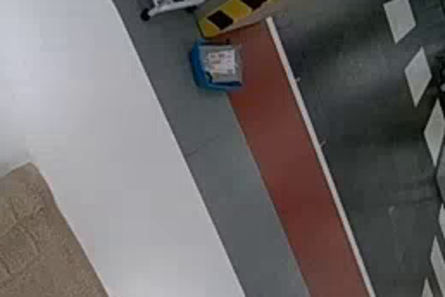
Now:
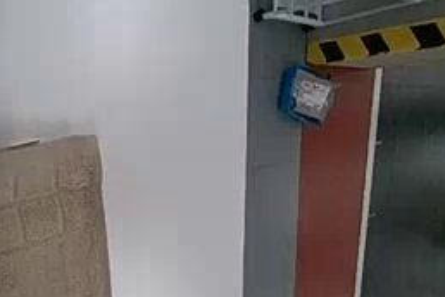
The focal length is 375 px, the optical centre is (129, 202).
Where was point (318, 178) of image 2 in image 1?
[261, 131]
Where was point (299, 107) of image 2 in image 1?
[216, 78]
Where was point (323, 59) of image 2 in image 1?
[217, 29]
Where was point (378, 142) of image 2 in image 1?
[297, 79]
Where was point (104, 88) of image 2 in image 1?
[22, 122]
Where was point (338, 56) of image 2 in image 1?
[228, 21]
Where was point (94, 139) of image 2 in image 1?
[31, 165]
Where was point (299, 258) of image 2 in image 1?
[277, 208]
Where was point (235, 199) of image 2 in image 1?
[178, 169]
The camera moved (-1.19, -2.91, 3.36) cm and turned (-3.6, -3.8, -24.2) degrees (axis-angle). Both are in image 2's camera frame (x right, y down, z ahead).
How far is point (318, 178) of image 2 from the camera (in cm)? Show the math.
In image 1: (261, 131)
Lens distortion: small
Corrected for the turn = (261, 131) rotated by (3.6, 3.8, 24.2) degrees = (314, 173)
Parallax in y = 173 − 178 = -5 px, too small to triangulate
Depth ≈ 212.4 cm
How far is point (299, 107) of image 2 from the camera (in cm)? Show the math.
In image 1: (216, 78)
Lens distortion: small
Corrected for the turn = (216, 78) rotated by (3.6, 3.8, 24.2) degrees = (294, 103)
Parallax in x = 294 − 299 = -5 px, too small to triangulate
Depth ≈ 177.9 cm
